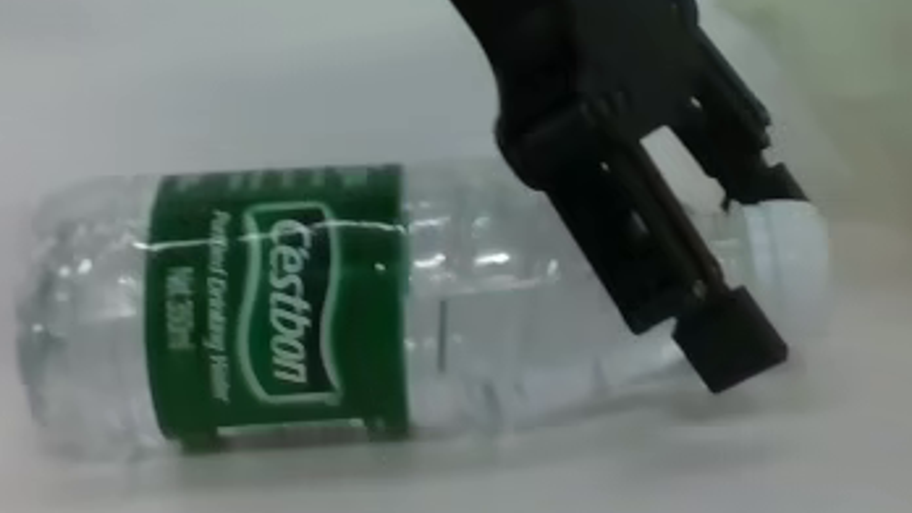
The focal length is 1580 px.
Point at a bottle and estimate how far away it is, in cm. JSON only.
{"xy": [355, 299], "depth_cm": 33.1}
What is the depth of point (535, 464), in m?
0.349
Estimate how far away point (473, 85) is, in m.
0.571
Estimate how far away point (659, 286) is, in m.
0.304
